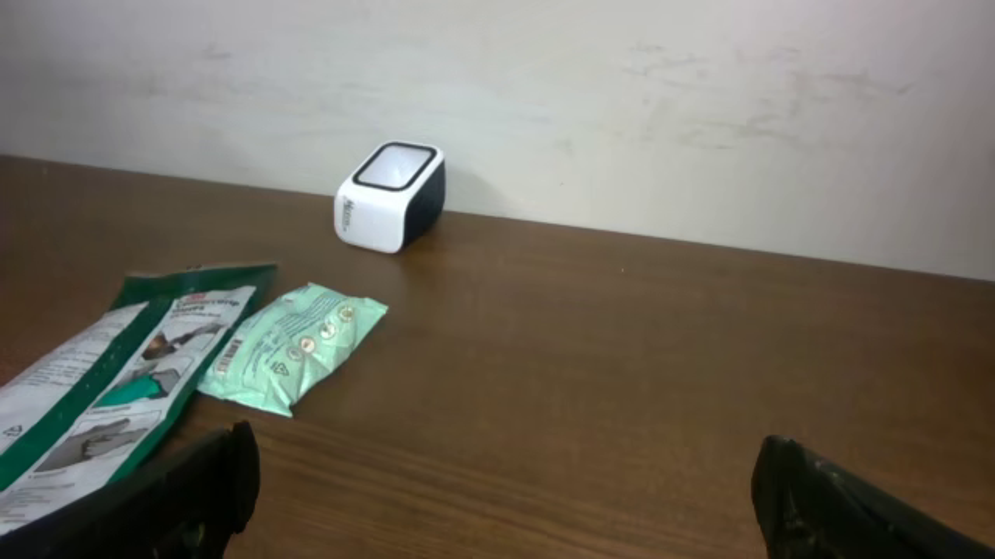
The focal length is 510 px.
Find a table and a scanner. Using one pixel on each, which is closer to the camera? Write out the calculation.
Table: pixel (653, 357), depth ≈ 40.5 cm
Scanner: pixel (391, 196), depth ≈ 52.5 cm
Comparison: 40.5 < 52.5
Closer: table
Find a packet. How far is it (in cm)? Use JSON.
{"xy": [296, 345], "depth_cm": 33.5}
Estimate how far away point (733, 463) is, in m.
0.314
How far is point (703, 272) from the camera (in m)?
0.535
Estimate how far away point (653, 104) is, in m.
0.540
